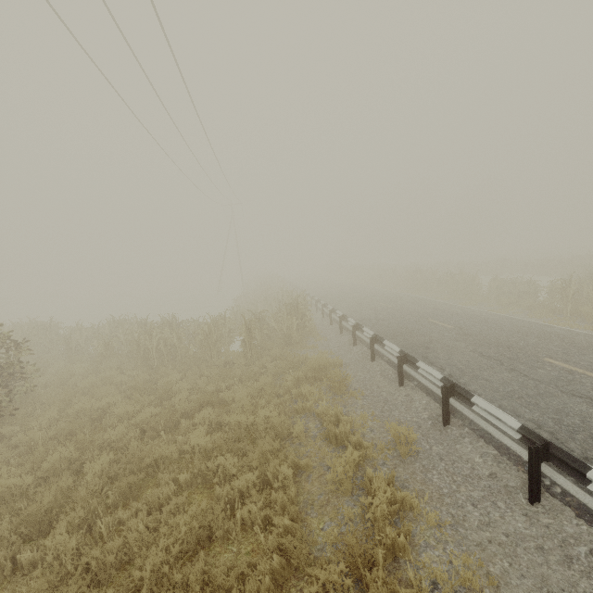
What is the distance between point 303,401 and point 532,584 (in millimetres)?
5284

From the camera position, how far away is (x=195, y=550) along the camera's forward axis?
4211 mm

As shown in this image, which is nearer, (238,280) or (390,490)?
(390,490)

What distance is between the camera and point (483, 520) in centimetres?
404

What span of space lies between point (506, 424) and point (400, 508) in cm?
228

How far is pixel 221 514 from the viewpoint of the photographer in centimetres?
431

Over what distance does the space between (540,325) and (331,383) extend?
967 centimetres

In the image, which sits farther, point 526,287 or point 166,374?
point 526,287

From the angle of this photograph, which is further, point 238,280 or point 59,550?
point 238,280

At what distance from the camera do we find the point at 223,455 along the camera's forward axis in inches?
224

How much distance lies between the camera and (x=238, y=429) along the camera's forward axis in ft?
21.5

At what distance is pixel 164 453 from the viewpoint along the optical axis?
5707mm

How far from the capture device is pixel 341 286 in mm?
32125

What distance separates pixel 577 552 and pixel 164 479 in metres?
5.97

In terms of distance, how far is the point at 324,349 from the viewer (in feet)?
39.5

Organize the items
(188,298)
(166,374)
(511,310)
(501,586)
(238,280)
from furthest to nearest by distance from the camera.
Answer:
(238,280), (188,298), (511,310), (166,374), (501,586)

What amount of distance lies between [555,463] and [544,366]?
4.95m

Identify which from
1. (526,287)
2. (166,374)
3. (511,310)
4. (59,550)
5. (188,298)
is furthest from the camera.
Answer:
(188,298)

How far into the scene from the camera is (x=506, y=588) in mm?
3229

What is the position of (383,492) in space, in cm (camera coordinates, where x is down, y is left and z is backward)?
(265, -117, -400)
